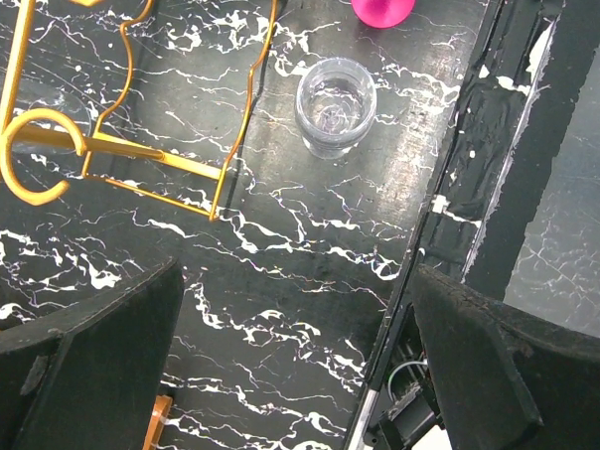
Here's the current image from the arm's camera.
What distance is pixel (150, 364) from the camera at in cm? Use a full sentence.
The distance between the lens and pixel (150, 364) is 12.0cm.
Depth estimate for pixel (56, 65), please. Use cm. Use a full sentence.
From the lens, pixel (56, 65) is about 46.6cm away.
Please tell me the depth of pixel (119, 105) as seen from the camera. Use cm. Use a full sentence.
The distance from the camera to pixel (119, 105) comes out to 46.8cm.
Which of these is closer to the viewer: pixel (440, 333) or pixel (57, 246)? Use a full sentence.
Measured from the camera, the closer of pixel (440, 333) and pixel (57, 246) is pixel (440, 333).
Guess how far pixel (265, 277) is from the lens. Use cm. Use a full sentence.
The range from the camera to pixel (265, 277) is 48.3cm.
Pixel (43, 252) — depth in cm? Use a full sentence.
The depth of pixel (43, 252) is 49.0cm.
